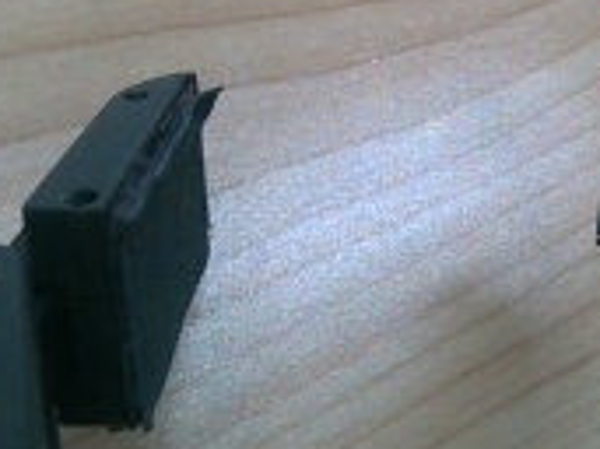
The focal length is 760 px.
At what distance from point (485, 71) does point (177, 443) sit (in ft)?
0.263

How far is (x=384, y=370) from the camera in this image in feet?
0.350

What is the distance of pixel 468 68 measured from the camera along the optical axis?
0.433ft

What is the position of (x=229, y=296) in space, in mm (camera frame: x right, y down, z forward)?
(-9, 10, 106)

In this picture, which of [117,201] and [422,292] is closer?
[117,201]

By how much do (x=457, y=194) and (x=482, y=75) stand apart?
2.6cm

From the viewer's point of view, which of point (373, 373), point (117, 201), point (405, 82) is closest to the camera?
point (117, 201)

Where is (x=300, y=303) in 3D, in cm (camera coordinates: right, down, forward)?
(0.0, 1.1, 10.8)

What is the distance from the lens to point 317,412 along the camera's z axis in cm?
10.2

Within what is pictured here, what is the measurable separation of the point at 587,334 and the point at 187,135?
0.227 ft

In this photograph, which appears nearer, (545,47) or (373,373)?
(373,373)

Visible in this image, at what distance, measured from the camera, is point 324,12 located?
0.426ft

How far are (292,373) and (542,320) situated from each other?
39 mm

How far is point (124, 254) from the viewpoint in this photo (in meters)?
0.068

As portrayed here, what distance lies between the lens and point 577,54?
14.0 centimetres

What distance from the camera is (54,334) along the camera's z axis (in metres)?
0.071

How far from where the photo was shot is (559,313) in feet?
0.380

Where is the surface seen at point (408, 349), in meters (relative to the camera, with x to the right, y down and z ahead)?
(0.015, 0.017, 0.108)

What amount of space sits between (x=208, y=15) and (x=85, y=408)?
7.2 cm

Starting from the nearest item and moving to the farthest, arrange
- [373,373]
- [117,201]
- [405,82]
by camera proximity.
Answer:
1. [117,201]
2. [373,373]
3. [405,82]

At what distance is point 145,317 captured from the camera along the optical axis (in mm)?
75

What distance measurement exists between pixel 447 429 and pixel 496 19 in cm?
7.6

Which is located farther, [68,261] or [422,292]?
[422,292]
